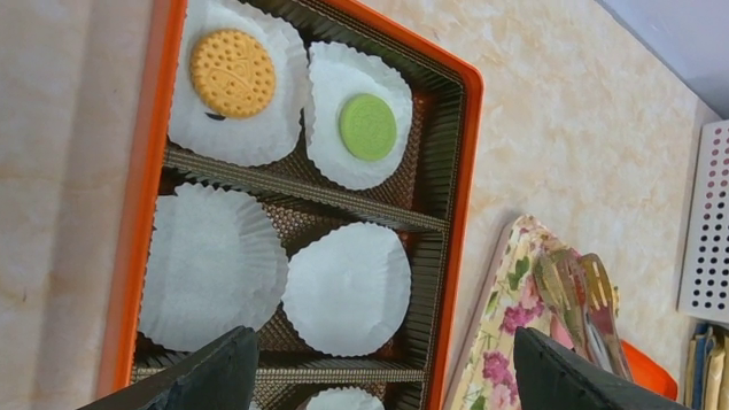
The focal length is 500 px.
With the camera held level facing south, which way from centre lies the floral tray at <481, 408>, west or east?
west
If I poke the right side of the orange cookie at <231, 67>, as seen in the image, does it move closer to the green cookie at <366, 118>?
no
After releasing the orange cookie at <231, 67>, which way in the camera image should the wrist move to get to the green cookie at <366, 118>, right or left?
right
